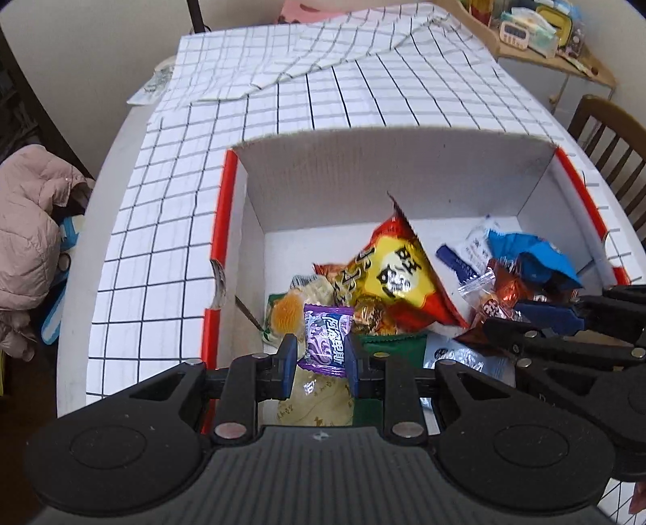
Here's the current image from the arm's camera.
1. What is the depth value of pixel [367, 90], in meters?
About 0.406 meters from the camera.
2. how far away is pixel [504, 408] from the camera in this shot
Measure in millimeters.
60 millimeters, roughly.
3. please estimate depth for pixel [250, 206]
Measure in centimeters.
It's roughly 24.2 centimeters from the lens.
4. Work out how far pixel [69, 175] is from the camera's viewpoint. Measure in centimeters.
It's 61.2 centimeters away.
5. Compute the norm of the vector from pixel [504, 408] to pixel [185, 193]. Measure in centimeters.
~35.9 centimeters
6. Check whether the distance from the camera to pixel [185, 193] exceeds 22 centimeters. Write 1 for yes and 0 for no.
1
